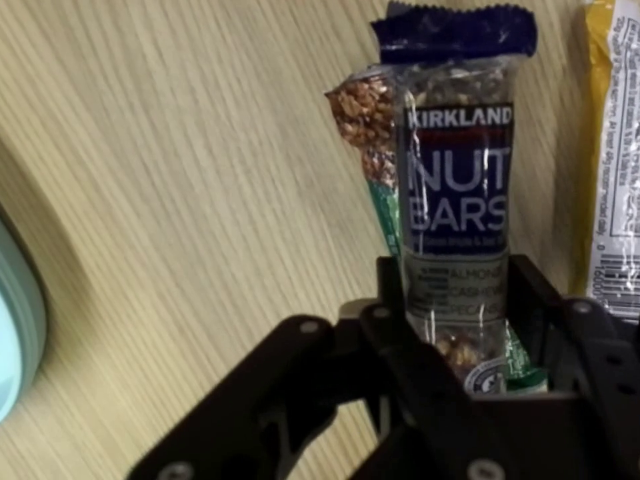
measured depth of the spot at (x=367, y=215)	8 in
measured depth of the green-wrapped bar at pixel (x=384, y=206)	7 in
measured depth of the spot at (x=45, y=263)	10 in
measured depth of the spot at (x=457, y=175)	5 in
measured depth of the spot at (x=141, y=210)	9 in
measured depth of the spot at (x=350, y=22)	7 in
